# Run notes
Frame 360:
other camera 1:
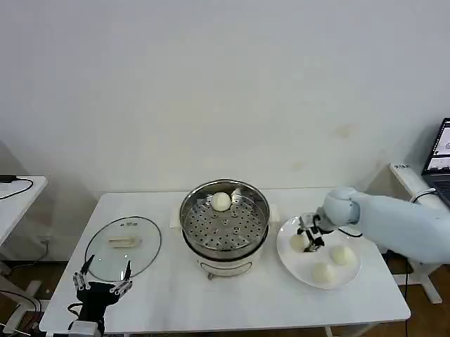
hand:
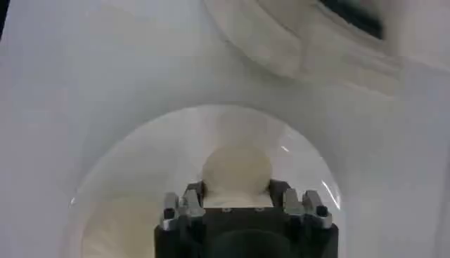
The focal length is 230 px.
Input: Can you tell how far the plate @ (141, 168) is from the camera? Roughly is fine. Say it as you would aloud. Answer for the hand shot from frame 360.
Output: twenty-three centimetres
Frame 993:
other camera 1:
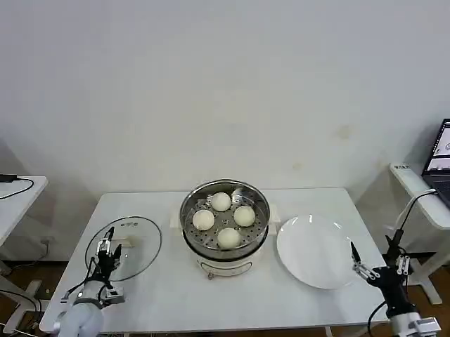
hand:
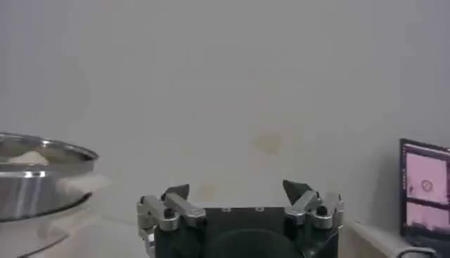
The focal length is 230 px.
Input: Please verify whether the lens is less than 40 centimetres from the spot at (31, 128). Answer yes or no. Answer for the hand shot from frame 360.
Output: yes
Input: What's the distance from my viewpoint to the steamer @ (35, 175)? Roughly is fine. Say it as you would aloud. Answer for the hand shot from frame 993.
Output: thirty centimetres
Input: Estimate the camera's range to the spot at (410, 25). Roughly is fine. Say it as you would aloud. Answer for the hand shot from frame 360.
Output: nine centimetres
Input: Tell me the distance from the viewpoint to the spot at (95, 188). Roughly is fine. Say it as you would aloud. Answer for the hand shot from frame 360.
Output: twenty-two centimetres
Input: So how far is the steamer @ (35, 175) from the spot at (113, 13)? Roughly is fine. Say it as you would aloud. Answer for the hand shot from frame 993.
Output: fifty-seven centimetres
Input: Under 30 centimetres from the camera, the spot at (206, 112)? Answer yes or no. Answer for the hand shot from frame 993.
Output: no
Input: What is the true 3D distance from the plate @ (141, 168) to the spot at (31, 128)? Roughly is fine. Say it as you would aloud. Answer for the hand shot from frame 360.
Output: eleven centimetres
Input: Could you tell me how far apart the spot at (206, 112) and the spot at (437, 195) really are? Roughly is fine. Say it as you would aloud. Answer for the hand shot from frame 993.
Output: sixty-four centimetres
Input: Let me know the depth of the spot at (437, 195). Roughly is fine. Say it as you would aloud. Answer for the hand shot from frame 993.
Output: fifty-eight centimetres
